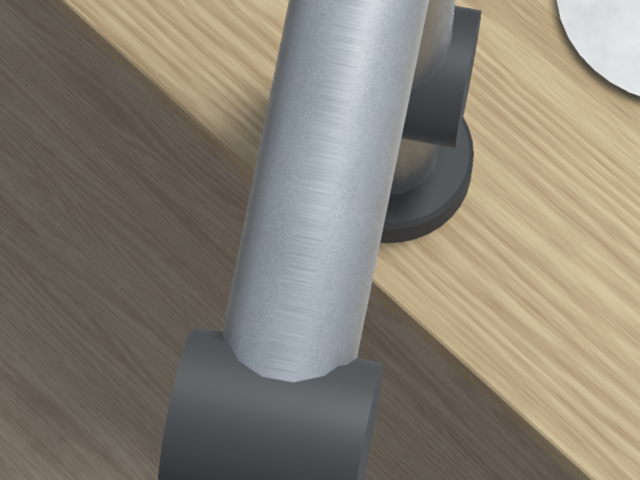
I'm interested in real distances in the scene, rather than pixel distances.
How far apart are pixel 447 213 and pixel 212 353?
2.042 ft

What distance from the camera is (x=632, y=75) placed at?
221.9 cm

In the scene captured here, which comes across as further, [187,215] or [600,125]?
[187,215]

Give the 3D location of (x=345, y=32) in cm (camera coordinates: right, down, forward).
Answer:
(1.5, -12.3, 154.8)

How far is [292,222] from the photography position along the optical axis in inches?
61.03

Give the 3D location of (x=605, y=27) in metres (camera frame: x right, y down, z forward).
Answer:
(0.246, -0.183, 2.244)

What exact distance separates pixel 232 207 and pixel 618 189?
76.1 cm

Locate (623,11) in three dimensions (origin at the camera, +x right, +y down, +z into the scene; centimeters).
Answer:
(26.3, -19.8, 225.5)

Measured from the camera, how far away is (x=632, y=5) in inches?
88.86

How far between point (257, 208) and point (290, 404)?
12.1 cm

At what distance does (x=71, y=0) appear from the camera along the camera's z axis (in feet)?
7.413

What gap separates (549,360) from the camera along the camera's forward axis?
2123mm

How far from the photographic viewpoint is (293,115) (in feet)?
5.105

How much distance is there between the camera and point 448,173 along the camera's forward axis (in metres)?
2.154

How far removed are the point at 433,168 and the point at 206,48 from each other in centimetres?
23.6

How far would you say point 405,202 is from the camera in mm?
2143

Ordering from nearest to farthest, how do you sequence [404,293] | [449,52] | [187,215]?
[449,52], [404,293], [187,215]

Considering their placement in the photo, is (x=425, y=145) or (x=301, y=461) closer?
(x=301, y=461)

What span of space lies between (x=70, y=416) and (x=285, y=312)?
4.084 ft

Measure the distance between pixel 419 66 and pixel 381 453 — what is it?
0.880 metres

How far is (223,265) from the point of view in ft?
9.305

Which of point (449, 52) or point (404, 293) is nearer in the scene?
point (449, 52)

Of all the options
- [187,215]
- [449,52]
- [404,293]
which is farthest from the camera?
[187,215]
